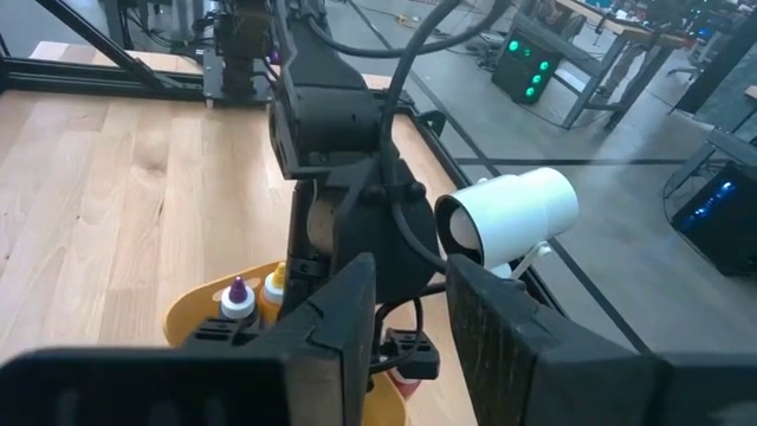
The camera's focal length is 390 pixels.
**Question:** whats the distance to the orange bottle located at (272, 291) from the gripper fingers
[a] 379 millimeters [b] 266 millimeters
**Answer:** b

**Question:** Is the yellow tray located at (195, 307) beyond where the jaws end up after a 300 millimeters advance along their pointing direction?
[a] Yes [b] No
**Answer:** b

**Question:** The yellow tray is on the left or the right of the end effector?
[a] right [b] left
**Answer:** b

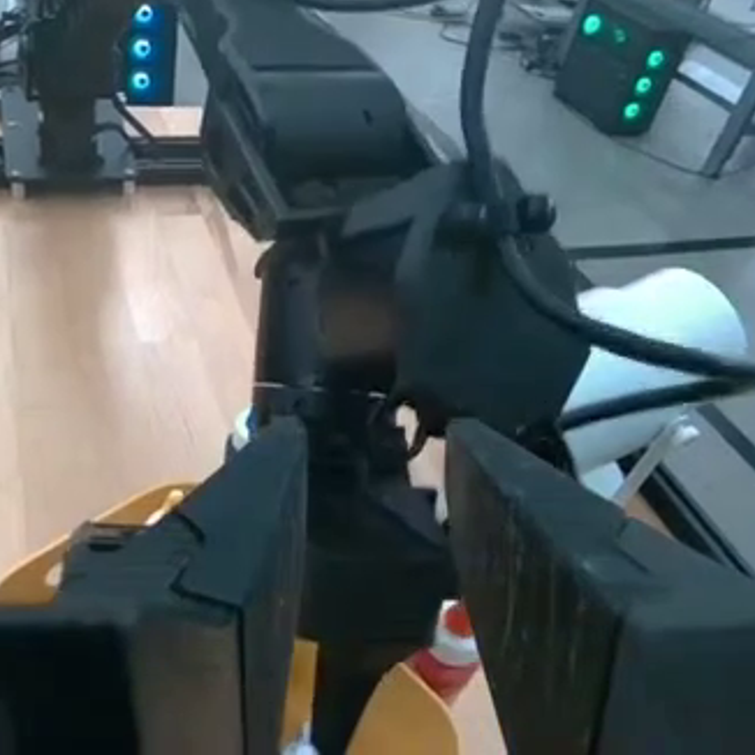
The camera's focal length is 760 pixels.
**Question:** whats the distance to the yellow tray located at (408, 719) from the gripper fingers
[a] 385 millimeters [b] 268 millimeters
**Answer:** b

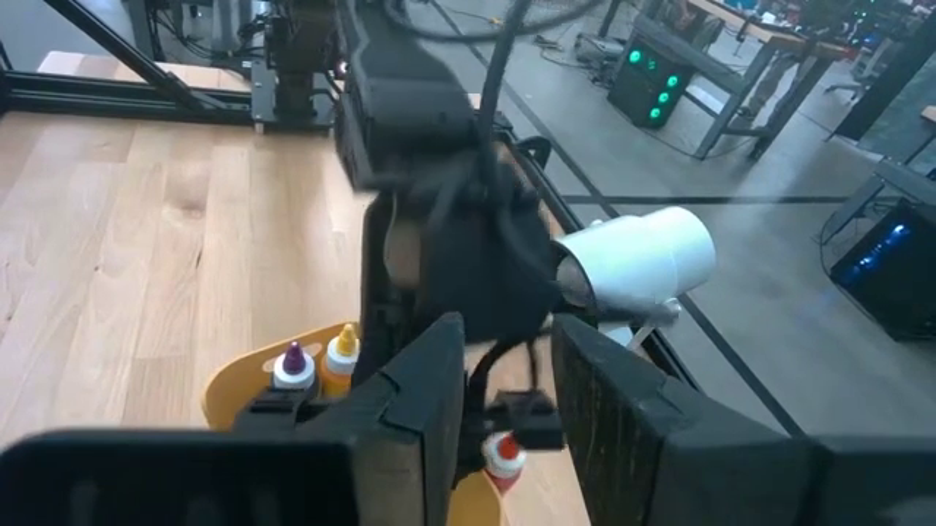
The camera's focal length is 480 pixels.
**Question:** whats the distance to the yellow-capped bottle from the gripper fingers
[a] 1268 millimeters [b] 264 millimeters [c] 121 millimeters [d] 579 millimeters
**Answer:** b

